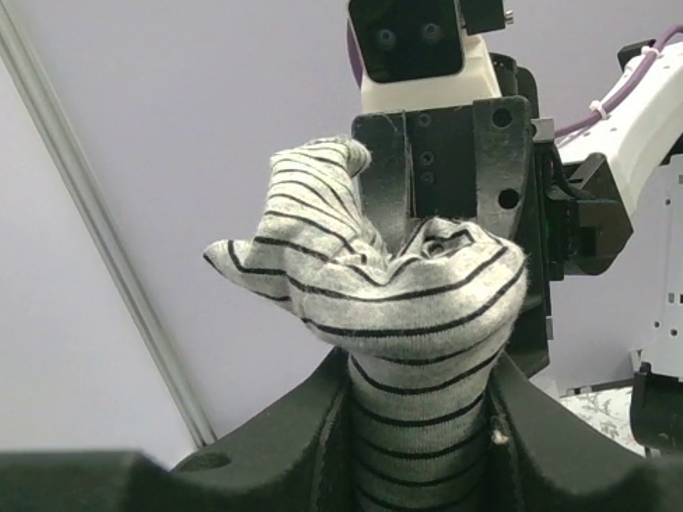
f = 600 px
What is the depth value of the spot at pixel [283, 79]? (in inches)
The spot at pixel [283, 79] has a depth from the camera of 32.5 inches.
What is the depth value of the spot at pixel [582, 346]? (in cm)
The z-distance from the camera to the spot at pixel [582, 346] is 81.6 centimeters.
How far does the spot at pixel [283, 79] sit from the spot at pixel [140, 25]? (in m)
The spot at pixel [140, 25] and the spot at pixel [283, 79] sit about 0.207 meters from each other.
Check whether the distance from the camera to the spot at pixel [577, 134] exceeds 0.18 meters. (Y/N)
Y
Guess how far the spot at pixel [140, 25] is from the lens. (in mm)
The spot at pixel [140, 25] sits 858 millimeters from the camera.
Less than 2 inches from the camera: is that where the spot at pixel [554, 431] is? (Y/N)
N
